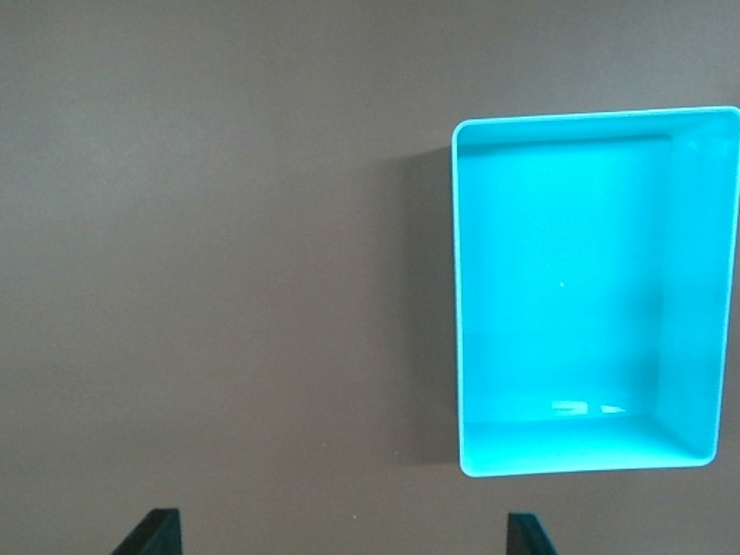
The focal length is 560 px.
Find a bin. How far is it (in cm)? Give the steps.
Pixel: (592, 450)
Endpoints: (456, 295), (732, 288)
Size in pixels = sqrt((732 - 456)^2 + (295 - 288)^2) = 276 px
Actual size: about 25.5 cm
Distance = focal length * actual size / size in pixels = 560 * 25.5 / 276 = 51.7 cm
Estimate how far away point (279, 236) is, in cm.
58.0
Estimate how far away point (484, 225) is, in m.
0.58
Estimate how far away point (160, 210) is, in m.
0.57
